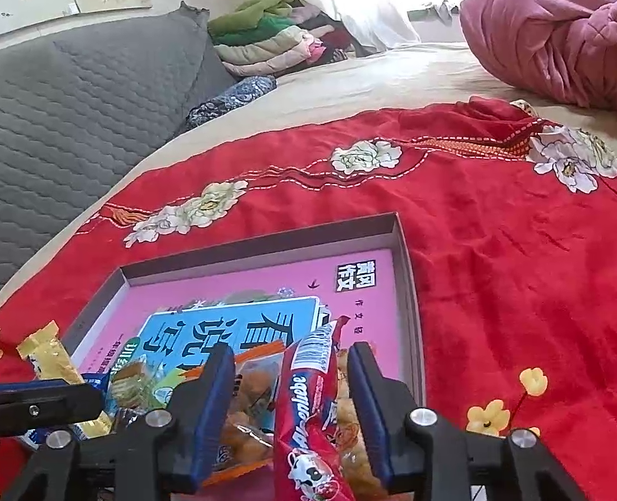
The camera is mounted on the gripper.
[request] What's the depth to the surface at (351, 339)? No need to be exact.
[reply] approximately 21 centimetres
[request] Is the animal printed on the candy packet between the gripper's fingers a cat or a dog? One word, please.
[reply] Cow
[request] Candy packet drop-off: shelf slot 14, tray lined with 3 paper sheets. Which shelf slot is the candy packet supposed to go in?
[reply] The candy packet should go in shelf slot 14.
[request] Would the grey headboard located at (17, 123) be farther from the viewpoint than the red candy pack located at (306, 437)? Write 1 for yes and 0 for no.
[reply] 1
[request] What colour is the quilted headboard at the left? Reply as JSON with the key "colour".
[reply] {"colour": "grey"}
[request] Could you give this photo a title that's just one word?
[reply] Snacks
